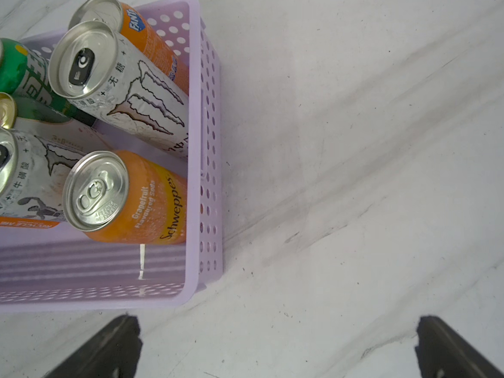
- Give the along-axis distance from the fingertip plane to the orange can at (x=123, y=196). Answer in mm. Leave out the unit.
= 105
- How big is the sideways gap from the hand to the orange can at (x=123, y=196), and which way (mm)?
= left: 107
